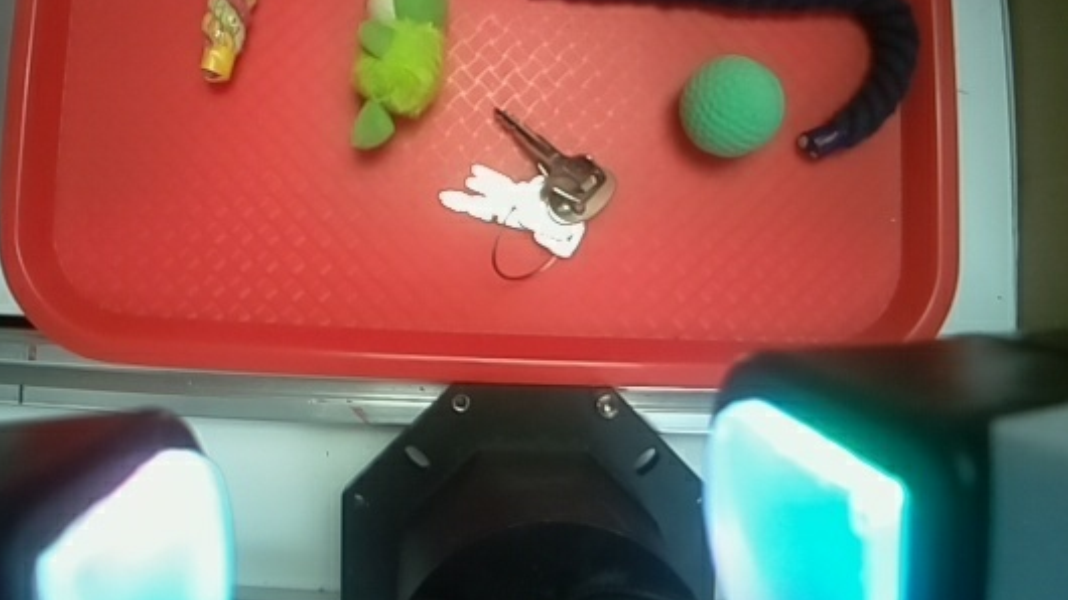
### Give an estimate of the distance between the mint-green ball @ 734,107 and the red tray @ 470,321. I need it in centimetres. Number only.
13.5

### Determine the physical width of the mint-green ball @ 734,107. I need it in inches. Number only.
1.5

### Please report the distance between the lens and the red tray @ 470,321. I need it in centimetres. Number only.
27.9

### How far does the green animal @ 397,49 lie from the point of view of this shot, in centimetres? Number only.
24.7

